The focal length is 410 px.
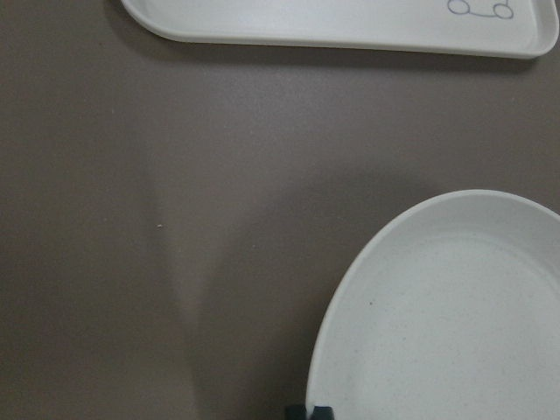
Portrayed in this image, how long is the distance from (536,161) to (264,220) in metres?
0.20

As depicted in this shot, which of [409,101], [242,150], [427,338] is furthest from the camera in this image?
[409,101]

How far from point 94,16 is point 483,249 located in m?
0.24

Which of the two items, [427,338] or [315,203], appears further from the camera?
[315,203]

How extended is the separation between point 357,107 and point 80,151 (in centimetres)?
15.7

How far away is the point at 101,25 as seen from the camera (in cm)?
21.1

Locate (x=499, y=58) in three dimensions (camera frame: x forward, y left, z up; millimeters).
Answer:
(292, -158, 111)

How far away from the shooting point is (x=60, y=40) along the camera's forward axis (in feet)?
0.67

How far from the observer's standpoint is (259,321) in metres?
0.21

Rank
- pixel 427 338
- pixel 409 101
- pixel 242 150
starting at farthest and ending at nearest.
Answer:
pixel 409 101 → pixel 242 150 → pixel 427 338

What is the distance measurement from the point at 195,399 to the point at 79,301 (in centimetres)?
7.1

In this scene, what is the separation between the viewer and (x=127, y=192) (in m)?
0.20

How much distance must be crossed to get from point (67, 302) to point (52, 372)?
0.03 metres

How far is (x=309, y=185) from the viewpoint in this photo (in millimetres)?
230

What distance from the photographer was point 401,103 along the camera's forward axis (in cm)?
25.9

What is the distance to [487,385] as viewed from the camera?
206 millimetres

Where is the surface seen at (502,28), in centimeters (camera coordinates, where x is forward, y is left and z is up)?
(29.5, -16.2, 13.4)

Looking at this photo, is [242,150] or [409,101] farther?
[409,101]

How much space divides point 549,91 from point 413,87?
0.12m

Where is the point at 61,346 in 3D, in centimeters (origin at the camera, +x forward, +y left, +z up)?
(18.1, 9.7, -6.0)

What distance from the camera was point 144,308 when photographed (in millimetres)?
194

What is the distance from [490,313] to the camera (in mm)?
213

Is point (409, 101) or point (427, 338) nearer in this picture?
point (427, 338)
